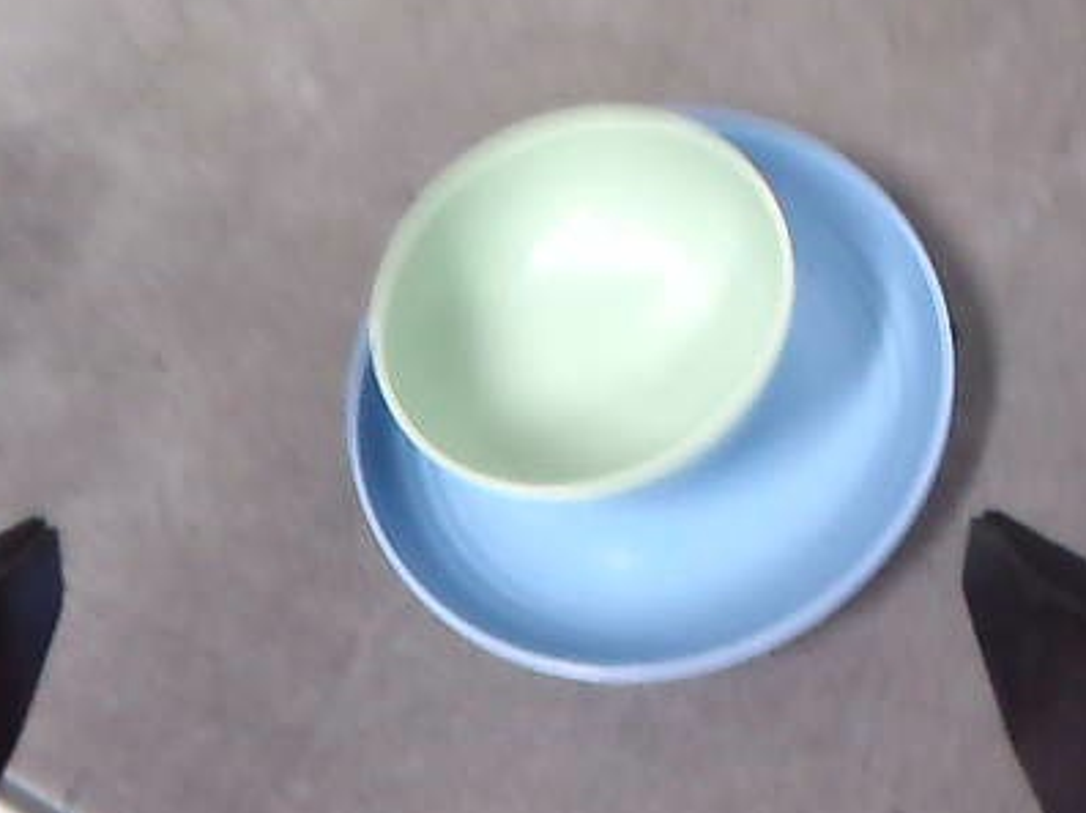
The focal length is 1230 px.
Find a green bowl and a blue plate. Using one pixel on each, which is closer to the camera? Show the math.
Green bowl: at (584, 288), depth ≈ 44.8 cm
Blue plate: at (687, 576), depth ≈ 38.6 cm
Compare the depths: 38.6 < 44.8
Closer: blue plate
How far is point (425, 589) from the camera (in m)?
0.390
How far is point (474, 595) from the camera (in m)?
0.397
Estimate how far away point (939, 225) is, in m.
0.419
